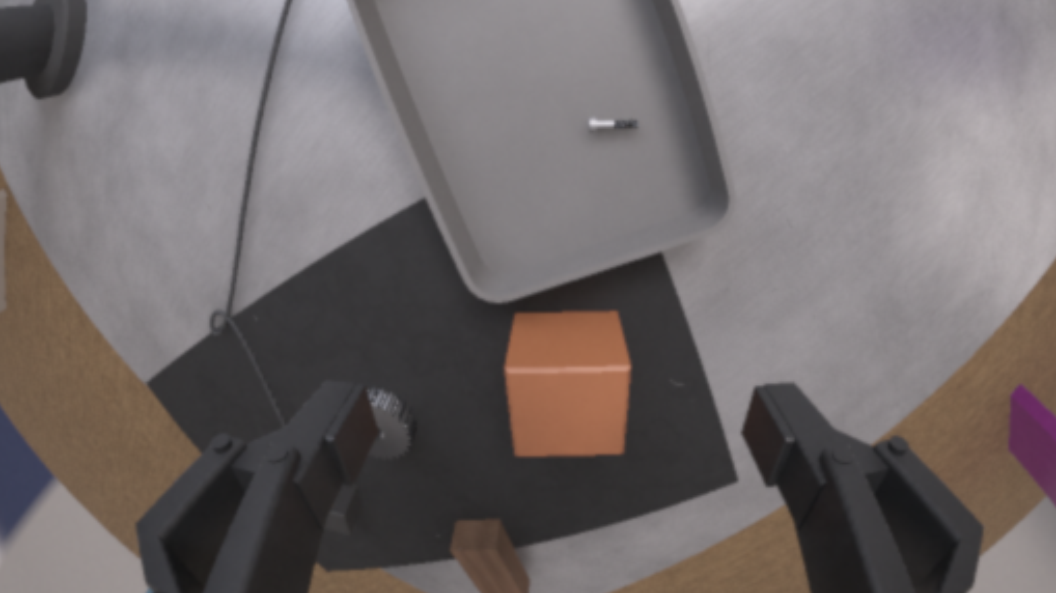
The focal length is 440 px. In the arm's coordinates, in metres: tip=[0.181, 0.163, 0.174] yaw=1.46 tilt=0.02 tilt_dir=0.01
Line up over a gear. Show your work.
Gear: at (393, 424)
Spot straight below the gripper: (559, 246)
Error right in the image ≈ -0.096 m
Error up in the image ≈ -0.100 m
Image right, in the arm's axes = (cos(yaw), sin(yaw)) = (cos(1.46), sin(1.46)) = (0.111, 0.994)
Image up, in the arm's axes = (-sin(yaw), cos(yaw)) = (-0.994, 0.111)
Move = error right × image right + error up × image up = -0.096 × (0.111, 0.994) + (-0.100) × (-0.994, 0.111) = (0.089, -0.107) m
New position = tip + move = (0.181, 0.163) + (0.089, -0.107) = (0.270, 0.056) m
Distance to move = √(0.089² + (-0.107)²) = 0.139 m
Lined up already (within 0.02 m)? 0.139 ≥ 0.02, so no
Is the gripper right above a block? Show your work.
Block: at (567, 384)
Spot straight below the gripper: (559, 246)
Error right in the image ≈ 0.003 m
Error up in the image ≈ -0.042 m
Image right, in the arm's axes = (cos(yaw), sin(yaw)) = (cos(1.46), sin(1.46)) = (0.111, 0.994)
Image up, in the arm's axes = (-sin(yaw), cos(yaw)) = (-0.994, 0.111)
Move = error right × image right + error up × image up = 0.003 × (0.111, 0.994) + (-0.042) × (-0.994, 0.111) = (0.042, -0.002) m
New position = tip + move = (0.181, 0.163) + (0.042, -0.002) = (0.223, 0.161) m
Distance to move = √(0.042² + (-0.002)²) = 0.042 m
Lined up (within 0.02 m)? 0.042 ≥ 0.02, so no
